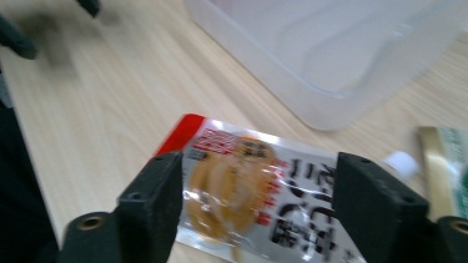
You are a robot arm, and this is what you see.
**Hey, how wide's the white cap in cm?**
around 1.8cm

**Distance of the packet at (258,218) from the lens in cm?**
around 15.8cm

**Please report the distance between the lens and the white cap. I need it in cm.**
around 16.5cm

